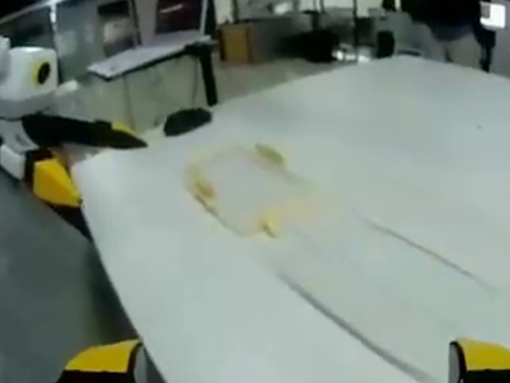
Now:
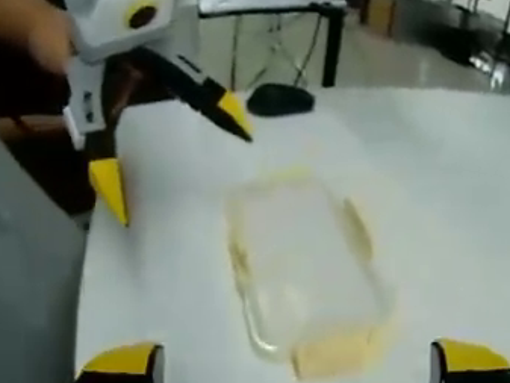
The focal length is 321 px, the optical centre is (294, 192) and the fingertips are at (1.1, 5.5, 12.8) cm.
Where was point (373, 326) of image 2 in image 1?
[303, 199]
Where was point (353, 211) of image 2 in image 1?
[265, 148]
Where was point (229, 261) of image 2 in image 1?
[195, 200]
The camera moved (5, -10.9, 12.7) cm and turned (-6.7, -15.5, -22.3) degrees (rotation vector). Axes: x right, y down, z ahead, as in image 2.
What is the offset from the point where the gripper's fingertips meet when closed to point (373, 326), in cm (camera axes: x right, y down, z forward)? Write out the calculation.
Same point in image 1: (303, 199)
Lens distortion: too large to triangulate
Depth by eye ≈ 21.6 cm
Right of the camera ≈ 5.8 cm
Down from the camera ≈ 9.8 cm
From the fingertips = (right, down, depth) - fingertips = (5.8, 9.8, 21.6) - (1.1, 5.5, 12.8) = (4.7, 4.3, 8.8) cm
If I closed now, would that point be between the fingertips? no
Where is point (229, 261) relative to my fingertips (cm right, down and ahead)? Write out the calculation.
Same point in image 1: (195, 200)
Lens distortion: small
With the camera's turn undone = (195, 200) rotated by (6.7, 15.5, 22.3) degrees = (294, 143)
Shift in y = 143 - 261 = -118 px
Pixels from centre = 143 - 192 = -49 px
Depth = (focal length × move down - pixels from centre × move ahead) / shift = (321 × (-10.9) - (-49) × 12.7) / (-118) = (-3498.9 - (-622.3)) / (-118) = -2876.6 / (-118) = 24.4 cm
Right of the camera ≈ -5.1 cm
Down from the camera ≈ 5.4 cm
From the fingertips = (right, down, depth) - fingertips = (-5.1, 5.4, 24.4) - (1.1, 5.5, 12.8) = (-6.2, -0.1, 11.6) cm
If I closed now, would that point be between the fingertips? no
